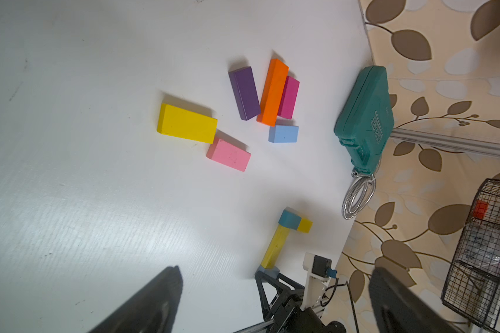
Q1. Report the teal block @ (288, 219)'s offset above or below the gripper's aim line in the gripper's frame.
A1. Move the gripper 19.2 cm down.

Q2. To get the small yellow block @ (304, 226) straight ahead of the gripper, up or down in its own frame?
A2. You'd move down.

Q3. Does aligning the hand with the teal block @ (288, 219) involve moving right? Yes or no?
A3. Yes

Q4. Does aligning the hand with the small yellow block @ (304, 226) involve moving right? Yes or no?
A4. Yes

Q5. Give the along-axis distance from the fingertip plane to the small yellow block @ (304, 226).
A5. Approximately 29.5 cm.

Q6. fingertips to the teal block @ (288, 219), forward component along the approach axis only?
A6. That'd be 26.0 cm.

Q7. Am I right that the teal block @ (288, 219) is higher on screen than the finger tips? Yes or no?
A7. Yes.

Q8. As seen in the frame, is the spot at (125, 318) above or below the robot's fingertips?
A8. In the frame, the spot at (125, 318) is below the robot's fingertips.

